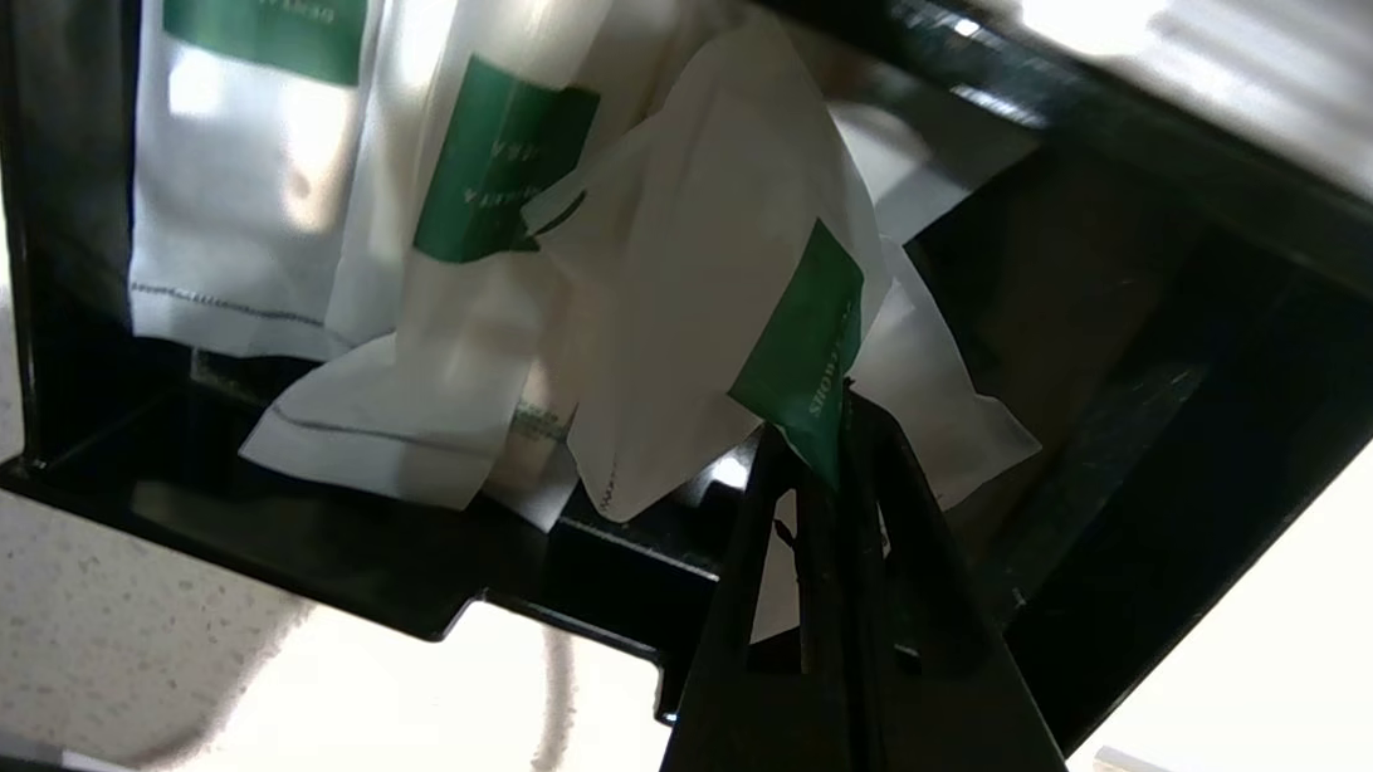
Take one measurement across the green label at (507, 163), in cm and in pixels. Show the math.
Physical size ≈ 2.8 cm
Edges: (477, 259), (532, 84)
Size in the image = sqrt((532 - 477)^2 + (259 - 84)^2) = 183 px
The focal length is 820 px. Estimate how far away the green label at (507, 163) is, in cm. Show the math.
Distance = focal length * physical size / size in the image = 820 * 2.8 / 183 = 12.5 cm
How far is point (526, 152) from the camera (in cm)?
12.6
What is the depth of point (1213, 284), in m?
0.16
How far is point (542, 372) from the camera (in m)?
0.17
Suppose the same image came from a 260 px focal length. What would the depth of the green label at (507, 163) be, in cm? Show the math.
Distance = focal length * physical size / size in the image = 260 * 2.8 / 183 = 4.0 cm
